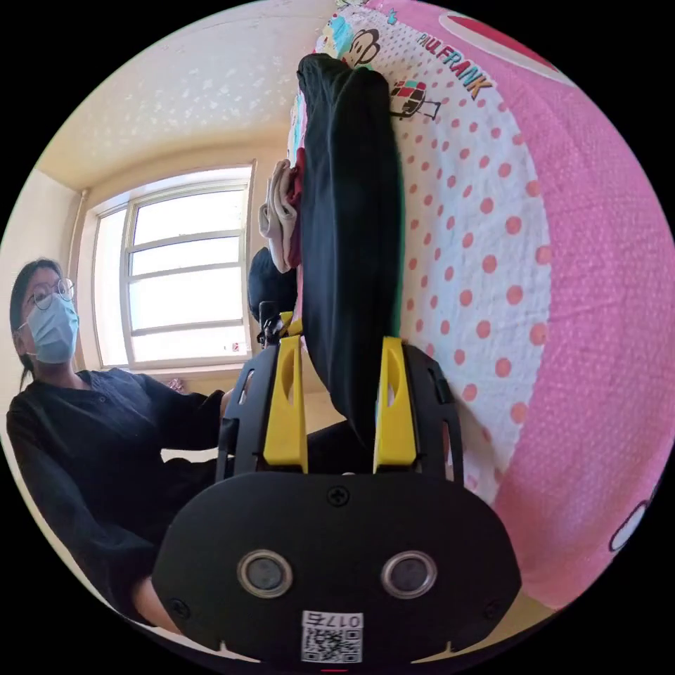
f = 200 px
Question: Is the spot at pixel (x=375, y=486) located more distant from the camera compared to the spot at pixel (x=440, y=261)?
Answer: no

Question: How far does the spot at pixel (x=251, y=418) lie from the point of view of this shot? Reply in plain English.
Answer: Its depth is about 7.1 cm.

Question: Not the pixel distance, the real one: how far is the spot at pixel (x=408, y=429) from the spot at pixel (x=425, y=221)? Reply in plain English.
Answer: Approximately 10.6 cm.

Question: Along the viewing direction, how far away is the spot at pixel (x=408, y=429)? Reply in plain English.
Answer: It's 6.8 cm away.

Question: I want to know how far the spot at pixel (x=468, y=252) is from the camera. Reply in plain English.
Answer: It's about 6.9 cm away.

Question: In the actual world, the spot at pixel (x=375, y=486) is how far from the spot at pixel (x=440, y=261)? Reply in plain English.
Answer: Around 10.0 cm, point to point.

Question: Camera-to-spot at pixel (x=425, y=221) range? Reply in plain English.
Answer: 9.1 cm from the camera.

